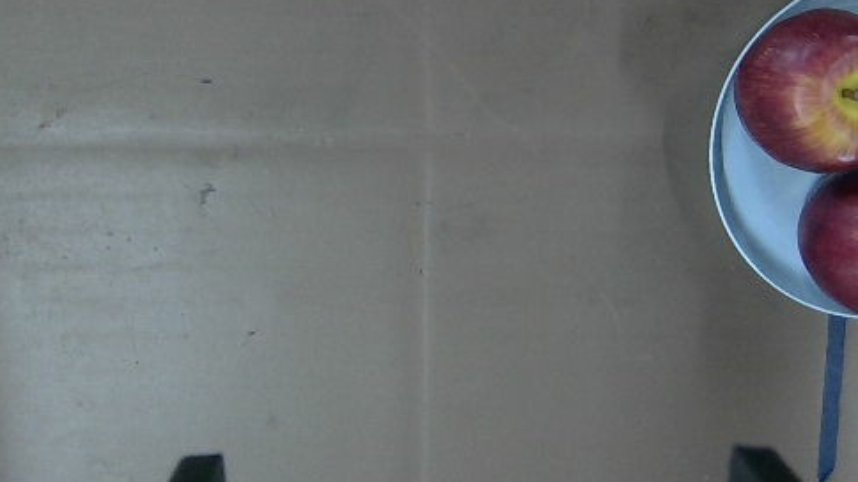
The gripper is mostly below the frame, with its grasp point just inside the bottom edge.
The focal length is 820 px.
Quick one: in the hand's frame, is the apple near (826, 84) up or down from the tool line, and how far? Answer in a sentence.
The up/down offset of the apple near (826, 84) from the tool axis, in the end effector's frame, is 77 mm up.
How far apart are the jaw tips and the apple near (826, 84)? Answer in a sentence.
The apple near (826, 84) is located 297 mm from the end effector's fingertips.
